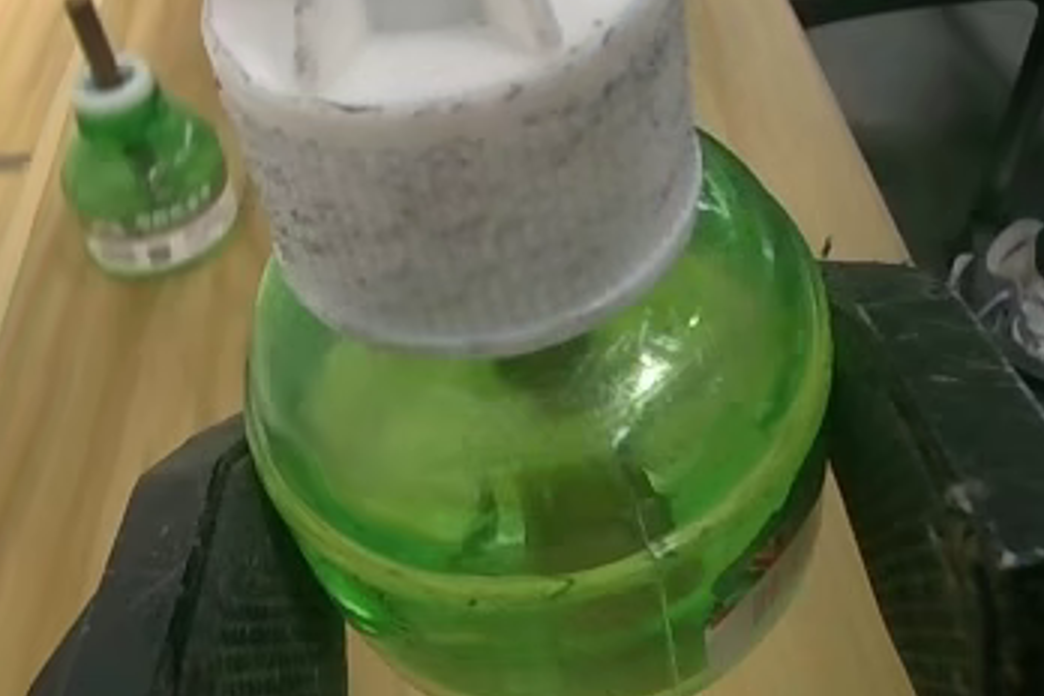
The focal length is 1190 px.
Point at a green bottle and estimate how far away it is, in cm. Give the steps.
Position in the image: (145, 172)
Opposite edges: (67, 156), (186, 108)
Span in the image = √((186 − 67)² + (156 − 108)²) = 128 px
Real span ≈ 3.3 cm
Distance from the camera = focal length × real span ÷ span in the image = 1190 × 3.3 ÷ 128 = 30.7 cm
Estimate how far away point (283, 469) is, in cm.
8.2
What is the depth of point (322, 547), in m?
0.081
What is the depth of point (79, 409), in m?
0.301
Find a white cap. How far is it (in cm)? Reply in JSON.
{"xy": [451, 43], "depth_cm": 5.9}
